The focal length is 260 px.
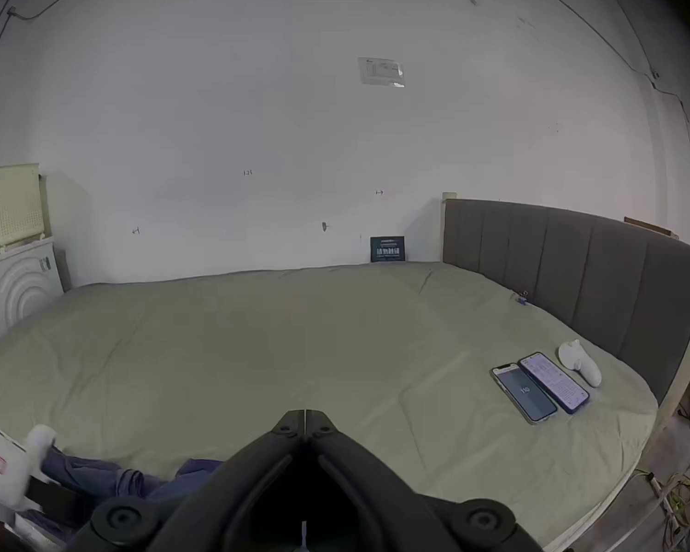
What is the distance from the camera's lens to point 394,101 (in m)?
1.105

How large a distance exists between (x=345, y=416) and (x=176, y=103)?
145.2 centimetres

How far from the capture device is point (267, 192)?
1.130 metres

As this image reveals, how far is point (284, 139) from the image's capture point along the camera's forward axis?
42.46 inches

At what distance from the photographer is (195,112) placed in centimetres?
95.9

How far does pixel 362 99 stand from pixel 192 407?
133.8 centimetres

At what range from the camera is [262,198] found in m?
1.134

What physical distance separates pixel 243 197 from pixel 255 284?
444mm

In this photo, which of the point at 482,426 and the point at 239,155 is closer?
the point at 482,426

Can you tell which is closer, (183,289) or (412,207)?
(183,289)

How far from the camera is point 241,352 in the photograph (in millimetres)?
498

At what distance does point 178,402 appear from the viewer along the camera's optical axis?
338 mm

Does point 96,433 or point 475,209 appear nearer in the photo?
point 96,433

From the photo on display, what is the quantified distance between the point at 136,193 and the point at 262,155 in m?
0.684

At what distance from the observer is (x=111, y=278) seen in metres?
1.074

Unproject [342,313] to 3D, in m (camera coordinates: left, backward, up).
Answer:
(0.006, -0.693, -0.098)

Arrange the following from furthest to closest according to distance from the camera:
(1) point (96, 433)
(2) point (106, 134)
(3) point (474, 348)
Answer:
(2) point (106, 134) → (3) point (474, 348) → (1) point (96, 433)

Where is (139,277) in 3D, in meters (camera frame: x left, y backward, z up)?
(1.088, -1.108, 0.016)

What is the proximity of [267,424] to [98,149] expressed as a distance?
1.617 m

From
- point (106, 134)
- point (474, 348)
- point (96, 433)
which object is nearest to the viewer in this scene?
point (96, 433)

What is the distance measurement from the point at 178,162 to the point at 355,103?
2.917 ft

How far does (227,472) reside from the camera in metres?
0.055

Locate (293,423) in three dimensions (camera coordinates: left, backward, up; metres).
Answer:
(0.019, -0.089, -0.057)
